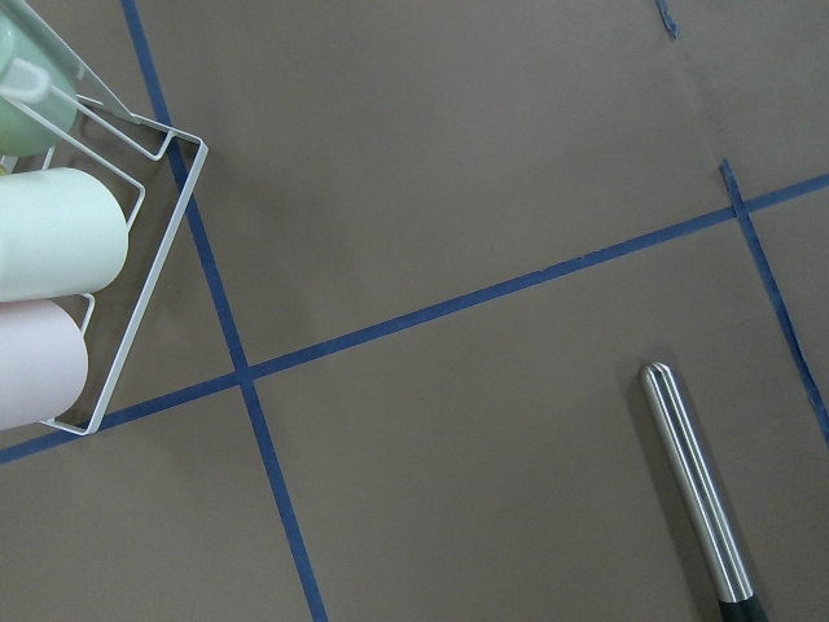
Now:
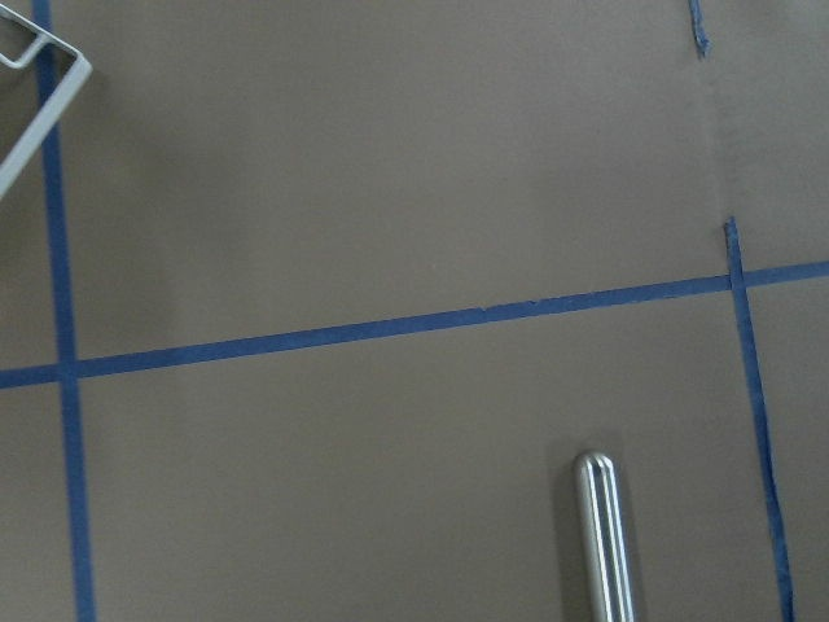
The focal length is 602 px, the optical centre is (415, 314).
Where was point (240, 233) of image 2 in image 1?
[346, 250]
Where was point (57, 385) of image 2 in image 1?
[239, 388]
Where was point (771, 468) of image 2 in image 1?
[799, 351]
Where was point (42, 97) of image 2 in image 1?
[177, 180]
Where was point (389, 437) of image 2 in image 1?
[490, 382]
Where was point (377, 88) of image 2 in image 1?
[425, 119]
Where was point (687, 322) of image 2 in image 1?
[705, 248]
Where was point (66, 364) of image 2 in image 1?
[242, 371]
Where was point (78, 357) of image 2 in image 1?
[249, 364]
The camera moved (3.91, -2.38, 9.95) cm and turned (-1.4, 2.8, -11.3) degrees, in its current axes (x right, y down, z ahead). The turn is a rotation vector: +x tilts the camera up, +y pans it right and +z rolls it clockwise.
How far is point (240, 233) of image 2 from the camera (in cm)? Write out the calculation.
Same point in image 1: (346, 250)
Lens distortion: small
With the camera's turn undone = (346, 250) rotated by (1.4, -2.8, 11.3) degrees = (331, 219)
Disparity in x = 331 - 240 = 91 px
Pixels from centre = 331 - 415 = -84 px
Depth = (focal length * move right - pixels from centre * move ahead) / disparity = (602 * 3.91 - (-84) * 9.95) / 91 = (2353.82 - (-835.8)) / 91 = 3189.62 / 91 = 35.1 cm
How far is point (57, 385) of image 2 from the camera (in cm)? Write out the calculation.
Same point in image 1: (239, 388)
Lens distortion: small
With the camera's turn undone = (239, 388) rotated by (1.4, -2.8, 11.3) degrees = (197, 335)
Disparity in x = 197 - 57 = 140 px
Pixels from centre = 197 - 415 = -218 px
Depth = (focal length * move right - pixels from centre * move ahead) / disparity = (602 * 3.91 - (-218) * 9.95) / 140 = (2353.82 - (-2169.1)) / 140 = 4522.92 / 140 = 32.3 cm
